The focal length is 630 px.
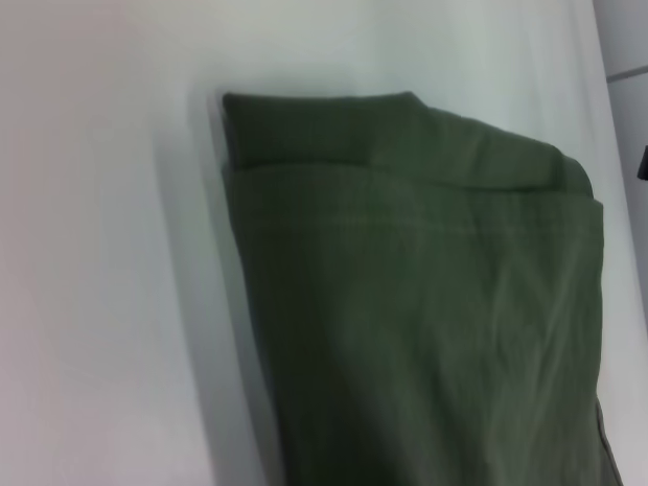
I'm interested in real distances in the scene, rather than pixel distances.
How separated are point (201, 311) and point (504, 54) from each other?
1.046ft

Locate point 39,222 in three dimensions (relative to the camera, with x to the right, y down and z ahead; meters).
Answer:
(-0.085, -0.006, 0.191)

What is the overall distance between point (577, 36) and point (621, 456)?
40.7 centimetres

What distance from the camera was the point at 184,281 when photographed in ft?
0.747

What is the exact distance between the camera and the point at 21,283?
0.184 metres

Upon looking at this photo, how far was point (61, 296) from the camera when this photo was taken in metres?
0.192

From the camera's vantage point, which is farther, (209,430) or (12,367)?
(209,430)

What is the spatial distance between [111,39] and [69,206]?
0.061m

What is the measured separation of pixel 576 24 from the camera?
26.02 inches

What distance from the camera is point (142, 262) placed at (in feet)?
0.709

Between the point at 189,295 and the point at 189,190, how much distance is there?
38mm

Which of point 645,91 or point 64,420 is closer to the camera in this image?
point 64,420

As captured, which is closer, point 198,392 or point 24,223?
point 24,223

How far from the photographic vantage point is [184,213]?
0.757 ft

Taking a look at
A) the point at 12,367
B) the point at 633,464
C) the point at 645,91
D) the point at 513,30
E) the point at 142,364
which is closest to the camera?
the point at 12,367

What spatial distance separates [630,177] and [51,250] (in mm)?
732

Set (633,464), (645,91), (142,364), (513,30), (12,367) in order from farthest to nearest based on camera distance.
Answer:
(645,91)
(633,464)
(513,30)
(142,364)
(12,367)

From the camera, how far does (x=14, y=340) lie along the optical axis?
18.0cm

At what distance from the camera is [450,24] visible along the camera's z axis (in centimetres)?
38.7

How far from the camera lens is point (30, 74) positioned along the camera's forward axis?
19.4 cm

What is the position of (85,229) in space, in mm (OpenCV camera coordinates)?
(-75, -4, 201)

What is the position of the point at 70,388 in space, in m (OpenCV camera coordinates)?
(-0.075, 0.043, 0.190)

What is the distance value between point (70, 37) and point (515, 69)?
347 millimetres
